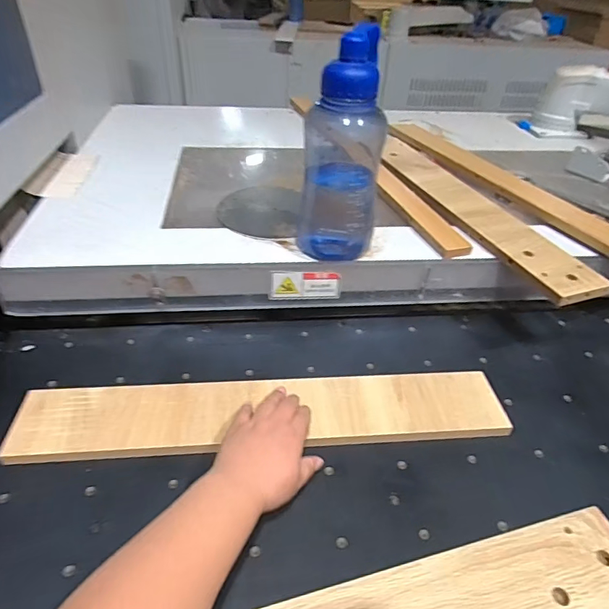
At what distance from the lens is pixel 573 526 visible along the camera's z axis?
1.416 feet

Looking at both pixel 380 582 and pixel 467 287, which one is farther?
pixel 467 287

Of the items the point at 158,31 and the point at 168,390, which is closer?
the point at 168,390

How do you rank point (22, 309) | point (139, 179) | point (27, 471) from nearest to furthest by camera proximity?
point (27, 471)
point (22, 309)
point (139, 179)

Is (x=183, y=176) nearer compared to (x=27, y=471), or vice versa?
(x=27, y=471)

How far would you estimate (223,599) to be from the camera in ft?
1.237

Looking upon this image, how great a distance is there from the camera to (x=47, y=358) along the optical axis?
23.34 inches

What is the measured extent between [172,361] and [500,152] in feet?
2.711

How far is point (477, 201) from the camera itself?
28.71 inches

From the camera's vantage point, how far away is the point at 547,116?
1.095 meters

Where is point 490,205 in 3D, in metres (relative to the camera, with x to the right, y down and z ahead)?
(0.303, -0.162, 0.723)

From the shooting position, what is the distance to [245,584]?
38.9cm

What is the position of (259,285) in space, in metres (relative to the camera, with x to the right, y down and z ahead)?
(-0.062, -0.026, 0.607)

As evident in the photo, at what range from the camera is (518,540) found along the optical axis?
41.6cm

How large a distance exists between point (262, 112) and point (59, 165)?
20.54 inches

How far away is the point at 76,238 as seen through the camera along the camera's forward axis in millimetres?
619

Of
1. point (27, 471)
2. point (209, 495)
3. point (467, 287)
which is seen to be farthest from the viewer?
point (467, 287)

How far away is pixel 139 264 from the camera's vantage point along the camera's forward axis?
0.579 meters

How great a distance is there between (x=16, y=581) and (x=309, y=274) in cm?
44.1

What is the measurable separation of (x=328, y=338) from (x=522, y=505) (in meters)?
0.311

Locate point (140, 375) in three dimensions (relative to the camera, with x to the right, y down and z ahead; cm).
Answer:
(-21.1, 9.2, 57.1)

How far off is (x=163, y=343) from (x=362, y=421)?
0.971 ft

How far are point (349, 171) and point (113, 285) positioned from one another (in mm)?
337
